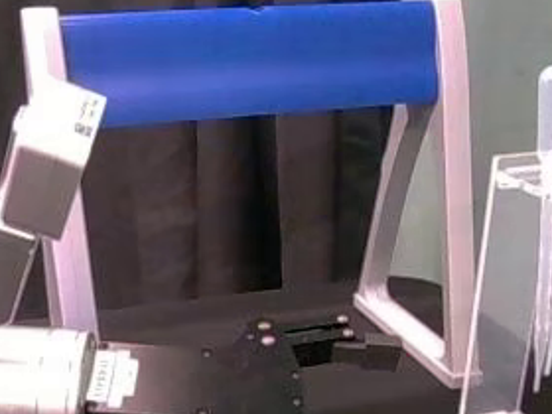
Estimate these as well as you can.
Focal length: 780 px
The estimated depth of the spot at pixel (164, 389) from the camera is 332 millimetres.
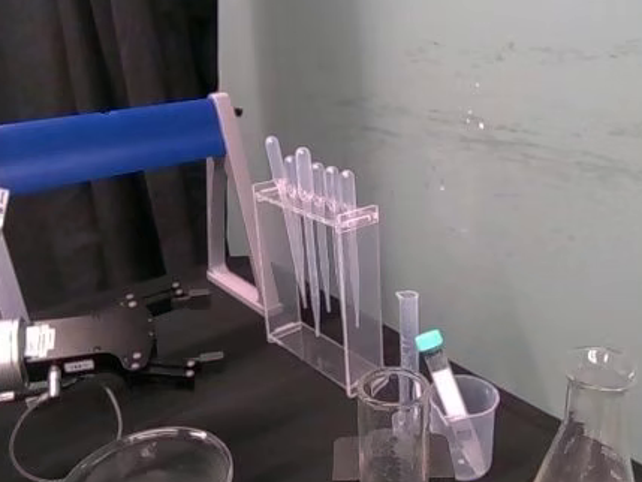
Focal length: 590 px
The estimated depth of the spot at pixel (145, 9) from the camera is 925 millimetres.
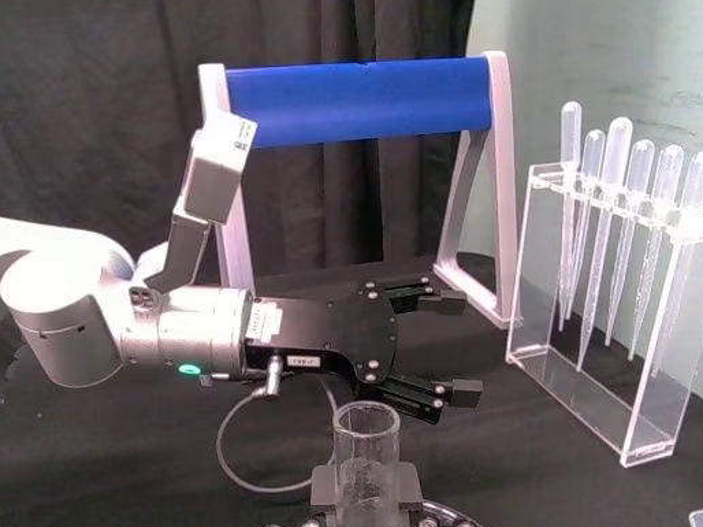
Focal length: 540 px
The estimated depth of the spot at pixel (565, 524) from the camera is 342 millimetres.
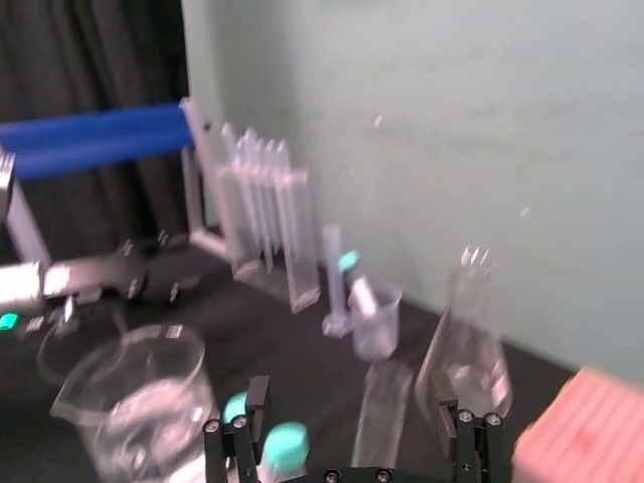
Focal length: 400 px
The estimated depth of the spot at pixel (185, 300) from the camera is 542 millimetres.
